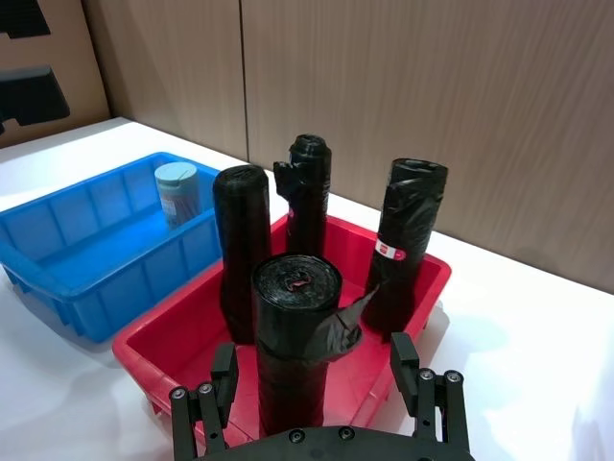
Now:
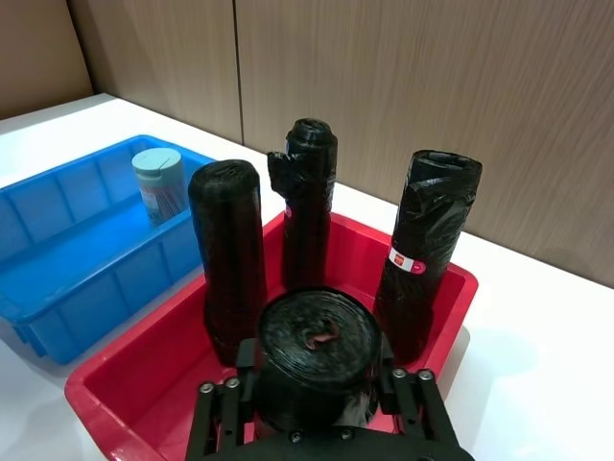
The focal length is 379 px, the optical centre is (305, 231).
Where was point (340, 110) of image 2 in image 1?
[335, 130]
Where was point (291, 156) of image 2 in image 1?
[293, 164]
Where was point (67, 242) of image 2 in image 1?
[95, 244]
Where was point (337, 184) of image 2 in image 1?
[333, 195]
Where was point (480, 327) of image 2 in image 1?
[460, 314]
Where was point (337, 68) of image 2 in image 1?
[332, 94]
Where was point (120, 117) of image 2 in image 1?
[137, 138]
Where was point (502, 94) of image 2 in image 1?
[472, 115]
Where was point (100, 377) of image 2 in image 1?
[139, 340]
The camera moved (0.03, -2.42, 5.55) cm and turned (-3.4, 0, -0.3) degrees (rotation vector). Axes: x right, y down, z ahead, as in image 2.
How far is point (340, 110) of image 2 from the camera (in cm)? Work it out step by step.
In image 1: (335, 130)
Lens distortion: small
Corrected for the turn = (335, 130) rotated by (3.4, 0, 0.3) degrees = (336, 106)
Parallax in x = 336 - 340 = -4 px, too small to triangulate
Estimated depth: about 47.7 cm
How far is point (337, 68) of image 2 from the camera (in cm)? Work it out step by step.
In image 1: (332, 94)
Lens distortion: small
Corrected for the turn = (332, 94) rotated by (3.4, 0, 0.3) degrees = (333, 68)
Parallax in x = 333 - 337 = -4 px, too small to triangulate
Estimated depth: about 45.1 cm
